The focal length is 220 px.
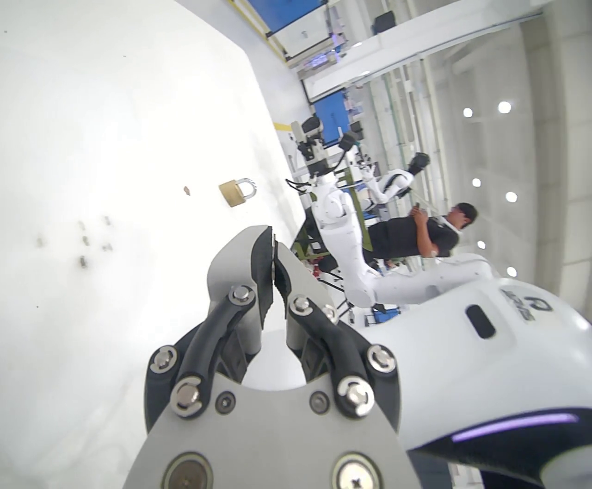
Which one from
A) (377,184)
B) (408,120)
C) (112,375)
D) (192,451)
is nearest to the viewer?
(192,451)

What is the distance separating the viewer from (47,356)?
5.71 inches

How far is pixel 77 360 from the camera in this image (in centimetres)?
16.2

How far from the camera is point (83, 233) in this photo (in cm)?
18.7

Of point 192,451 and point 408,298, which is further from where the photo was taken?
point 408,298

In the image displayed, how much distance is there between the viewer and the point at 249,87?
0.638 m

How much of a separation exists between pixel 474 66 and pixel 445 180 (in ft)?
6.967

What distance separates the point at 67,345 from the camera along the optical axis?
6.23 inches

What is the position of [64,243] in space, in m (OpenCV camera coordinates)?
(-0.177, -0.003, 0.172)

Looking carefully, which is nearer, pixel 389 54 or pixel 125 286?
pixel 125 286

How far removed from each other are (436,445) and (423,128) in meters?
5.883

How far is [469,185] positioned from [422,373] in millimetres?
6055

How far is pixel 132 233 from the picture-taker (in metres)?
0.229

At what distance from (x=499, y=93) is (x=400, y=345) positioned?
5.149 metres

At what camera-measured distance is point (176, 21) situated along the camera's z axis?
37.8 centimetres

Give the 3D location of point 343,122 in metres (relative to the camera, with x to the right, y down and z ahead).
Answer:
(1.399, -2.754, 4.822)

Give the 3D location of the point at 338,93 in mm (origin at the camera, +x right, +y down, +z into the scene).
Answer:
(1232, -3228, 4538)

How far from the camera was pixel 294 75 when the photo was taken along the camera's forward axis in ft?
15.180

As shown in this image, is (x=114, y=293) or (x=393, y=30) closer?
(x=114, y=293)

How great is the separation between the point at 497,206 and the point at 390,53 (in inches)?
140.09

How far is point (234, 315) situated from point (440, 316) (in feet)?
1.370

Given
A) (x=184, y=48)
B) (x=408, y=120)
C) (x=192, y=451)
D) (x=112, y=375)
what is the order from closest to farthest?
(x=192, y=451)
(x=112, y=375)
(x=184, y=48)
(x=408, y=120)

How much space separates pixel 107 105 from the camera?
230 mm
